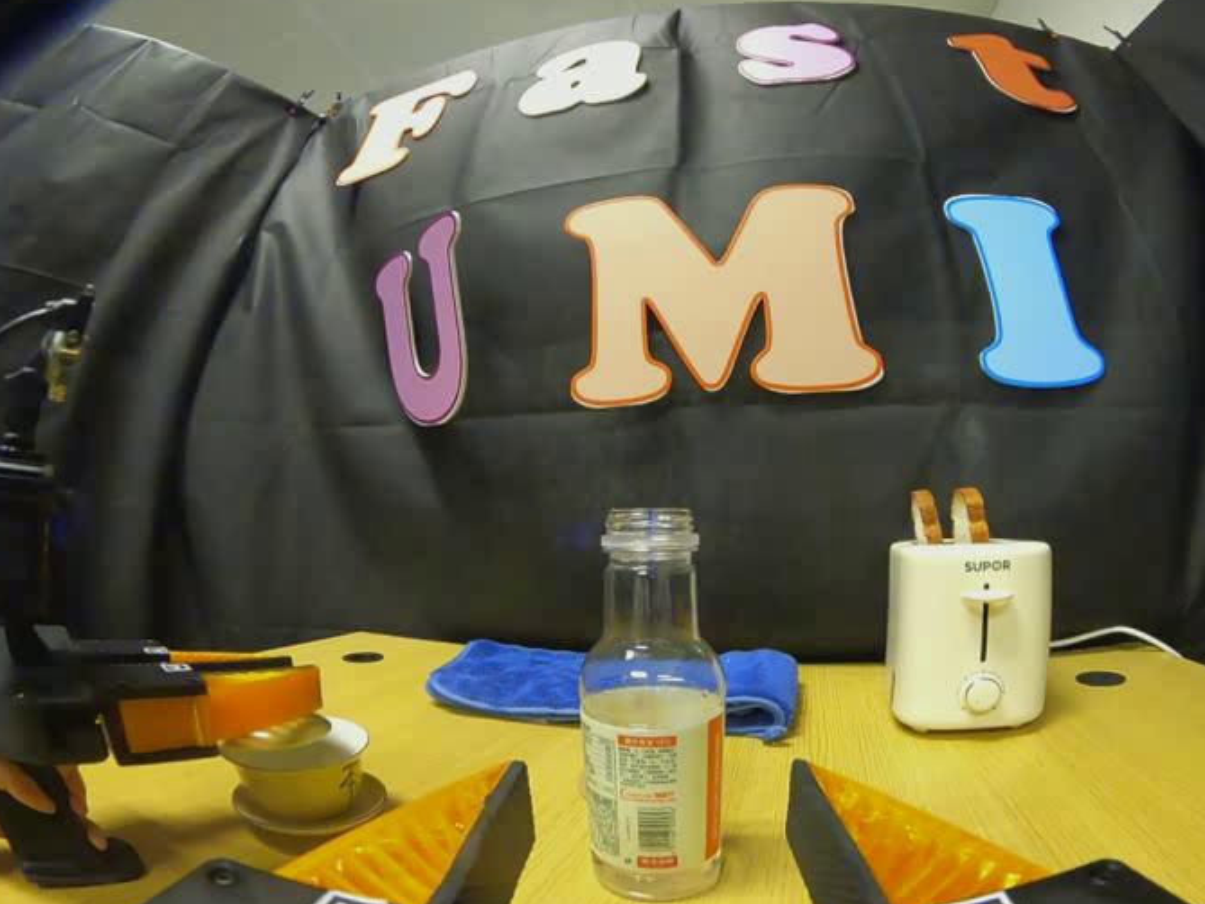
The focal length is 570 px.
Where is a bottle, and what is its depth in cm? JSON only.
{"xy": [651, 685], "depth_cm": 20.3}
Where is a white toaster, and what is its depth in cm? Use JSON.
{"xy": [971, 618], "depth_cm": 36.5}
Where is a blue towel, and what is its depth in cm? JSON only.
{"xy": [499, 681], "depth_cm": 50.1}
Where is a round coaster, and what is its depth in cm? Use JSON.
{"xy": [362, 807], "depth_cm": 24.0}
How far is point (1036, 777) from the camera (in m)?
0.277
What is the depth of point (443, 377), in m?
0.716
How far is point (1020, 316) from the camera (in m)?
0.534
